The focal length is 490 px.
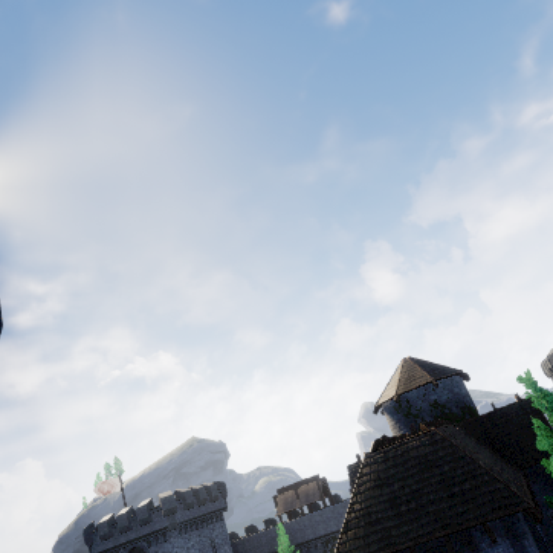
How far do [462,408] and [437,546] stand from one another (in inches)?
544

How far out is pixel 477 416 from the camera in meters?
29.0

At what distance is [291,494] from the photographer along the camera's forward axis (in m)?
60.3

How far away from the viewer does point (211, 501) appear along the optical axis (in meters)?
55.3

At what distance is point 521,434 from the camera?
86.5 feet

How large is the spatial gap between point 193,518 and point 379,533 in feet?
133

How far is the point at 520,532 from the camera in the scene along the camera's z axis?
594 inches

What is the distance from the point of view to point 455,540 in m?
15.9

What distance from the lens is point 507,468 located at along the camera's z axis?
21794 mm

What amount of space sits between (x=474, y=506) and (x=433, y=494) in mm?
1461

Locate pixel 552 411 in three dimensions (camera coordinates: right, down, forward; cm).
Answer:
(1053, 516, 1796)

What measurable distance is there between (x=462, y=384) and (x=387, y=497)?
14545mm

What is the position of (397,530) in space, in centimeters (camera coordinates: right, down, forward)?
(422, 873, 1642)

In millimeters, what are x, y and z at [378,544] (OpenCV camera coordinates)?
(3540, 9205, 16466)

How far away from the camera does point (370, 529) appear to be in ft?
55.7

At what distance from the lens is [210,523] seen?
54.5 meters

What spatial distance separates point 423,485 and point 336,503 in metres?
47.6

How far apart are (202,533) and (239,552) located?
9.71 m
